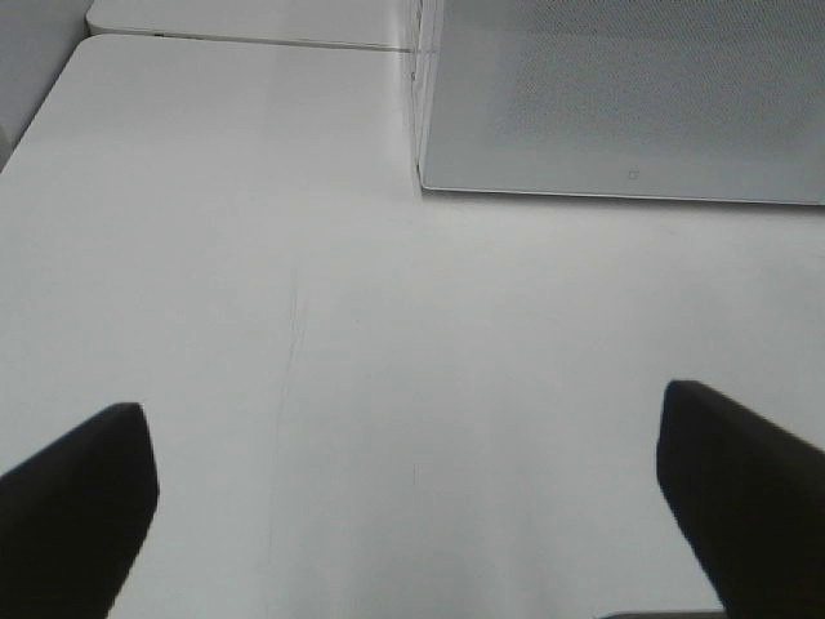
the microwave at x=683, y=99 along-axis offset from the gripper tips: 0.393 m
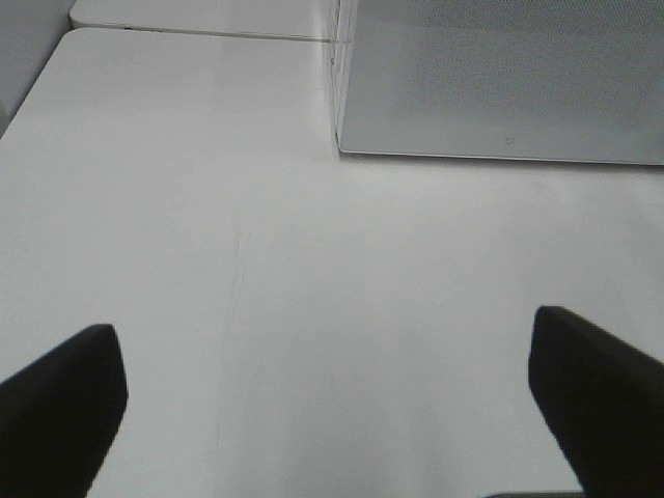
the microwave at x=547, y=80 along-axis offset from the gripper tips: 0.393 m
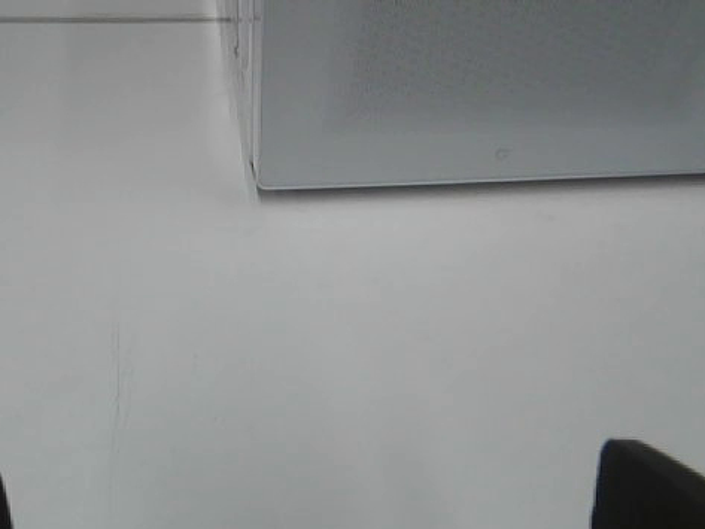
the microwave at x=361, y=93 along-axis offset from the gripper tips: 0.390 m
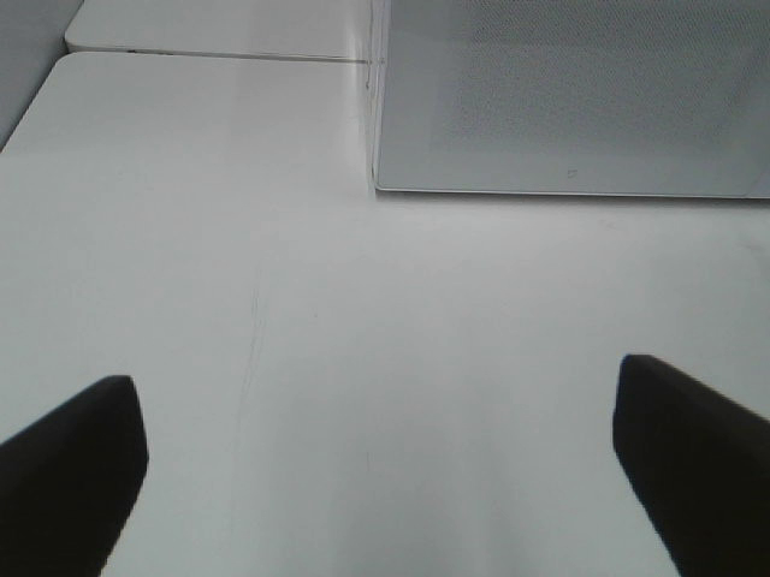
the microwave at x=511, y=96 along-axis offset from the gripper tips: 0.391 m
